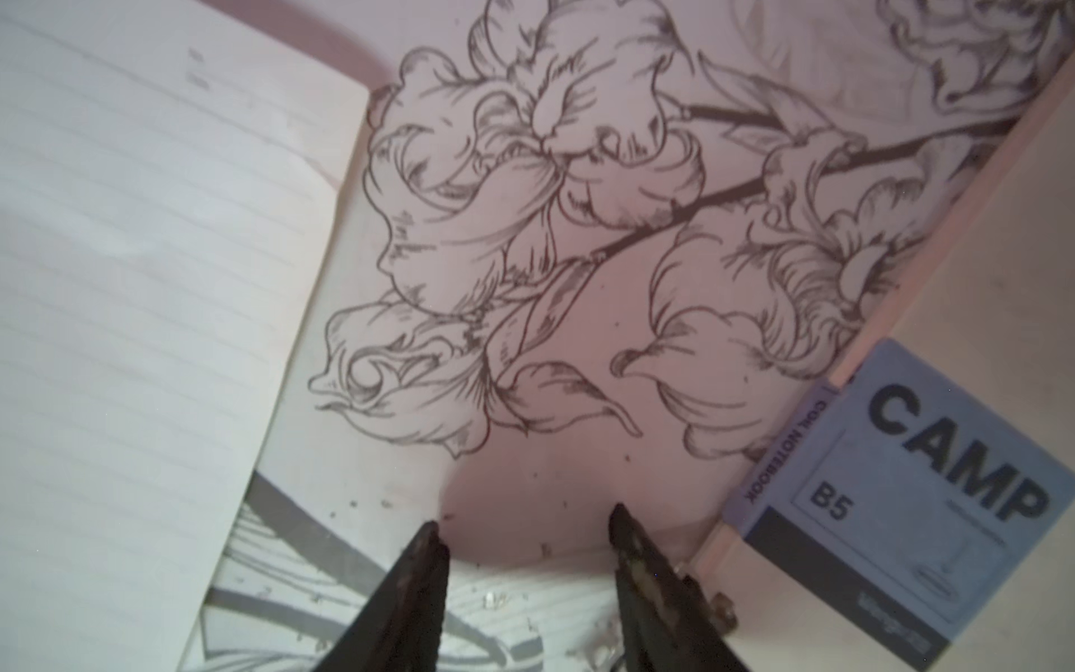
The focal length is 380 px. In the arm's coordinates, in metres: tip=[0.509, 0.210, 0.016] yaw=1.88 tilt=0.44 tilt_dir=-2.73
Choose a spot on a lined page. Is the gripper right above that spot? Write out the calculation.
Lined page: at (146, 292)
Where the gripper would land: (531, 537)
Error right in the picture ~ -0.098 m
Error up in the picture ~ 0.059 m
Picture right, in the arm's axes = (cos(yaw), sin(yaw)) = (cos(1.88), sin(1.88)) = (-0.304, 0.953)
Picture up, in the arm's axes = (-sin(yaw), cos(yaw)) = (-0.953, -0.304)
Move = error right * picture right + error up * picture up = -0.098 * (-0.304, 0.953) + 0.059 * (-0.953, -0.304) = (-0.026, -0.111) m
New position = tip + move = (0.509, 0.210) + (-0.026, -0.111) = (0.483, 0.099) m
Distance to move = sqrt((-0.026)**2 + (-0.111)**2) = 0.114 m
Lined up (within 0.02 m)? 0.114 >= 0.02, so no
